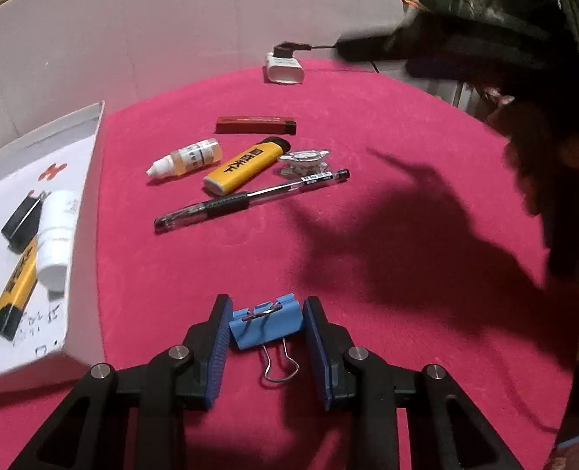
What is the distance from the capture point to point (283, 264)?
0.489 feet

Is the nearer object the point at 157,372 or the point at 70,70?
the point at 157,372

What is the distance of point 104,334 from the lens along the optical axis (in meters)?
0.108

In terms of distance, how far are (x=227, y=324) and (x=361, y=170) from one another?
0.169 m

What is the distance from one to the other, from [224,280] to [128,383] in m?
0.082

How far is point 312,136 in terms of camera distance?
0.811ft

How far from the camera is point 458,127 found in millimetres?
328

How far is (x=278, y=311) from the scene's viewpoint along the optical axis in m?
0.109

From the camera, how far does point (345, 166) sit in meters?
0.217

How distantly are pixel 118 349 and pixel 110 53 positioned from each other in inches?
14.48

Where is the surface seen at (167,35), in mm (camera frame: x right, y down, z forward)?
(-170, -298, 277)

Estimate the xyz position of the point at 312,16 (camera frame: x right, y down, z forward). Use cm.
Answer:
(6.2, -46.8, 42.5)

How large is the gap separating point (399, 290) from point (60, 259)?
0.190 metres

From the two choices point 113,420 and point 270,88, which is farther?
point 270,88

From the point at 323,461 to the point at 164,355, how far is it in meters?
0.082

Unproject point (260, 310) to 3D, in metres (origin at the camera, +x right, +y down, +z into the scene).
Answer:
(-0.012, 0.032, 0.109)

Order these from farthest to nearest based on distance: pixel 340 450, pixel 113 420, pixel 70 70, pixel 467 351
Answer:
pixel 70 70, pixel 467 351, pixel 340 450, pixel 113 420

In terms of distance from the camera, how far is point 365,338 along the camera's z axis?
0.406 ft

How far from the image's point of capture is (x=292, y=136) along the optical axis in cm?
24.5

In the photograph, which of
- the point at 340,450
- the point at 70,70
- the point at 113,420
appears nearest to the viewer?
the point at 113,420

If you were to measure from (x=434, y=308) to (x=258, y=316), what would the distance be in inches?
4.08

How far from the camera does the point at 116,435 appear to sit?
4.5 centimetres

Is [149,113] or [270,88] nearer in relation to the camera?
[149,113]
